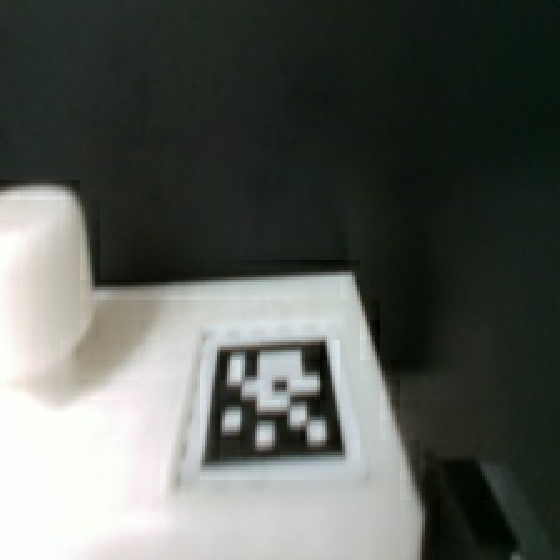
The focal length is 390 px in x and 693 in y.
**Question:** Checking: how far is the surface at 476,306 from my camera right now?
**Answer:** 3.6in

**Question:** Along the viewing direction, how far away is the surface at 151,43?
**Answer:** 3.0in

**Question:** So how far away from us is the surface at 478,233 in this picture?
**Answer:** 3.4in

